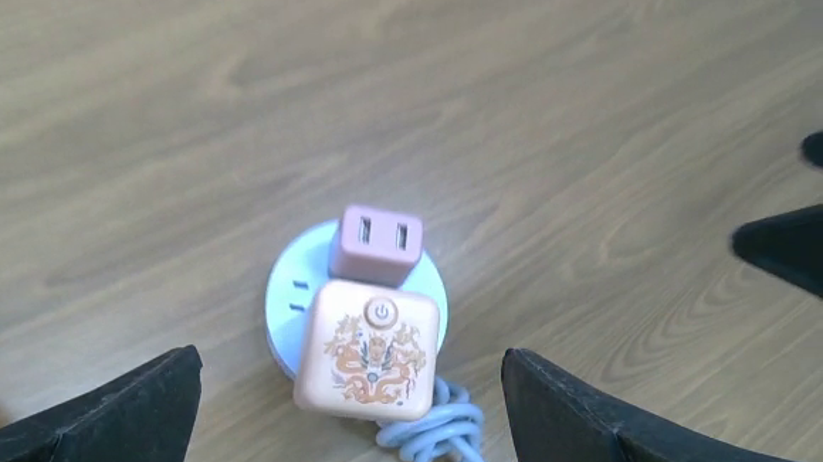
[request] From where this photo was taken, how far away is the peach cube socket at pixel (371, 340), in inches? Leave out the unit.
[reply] 9.5
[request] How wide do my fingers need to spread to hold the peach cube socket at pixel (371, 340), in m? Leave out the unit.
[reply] 0.059
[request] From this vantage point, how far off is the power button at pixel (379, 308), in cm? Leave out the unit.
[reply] 24.5
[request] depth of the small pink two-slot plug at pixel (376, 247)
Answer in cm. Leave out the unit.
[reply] 26.4
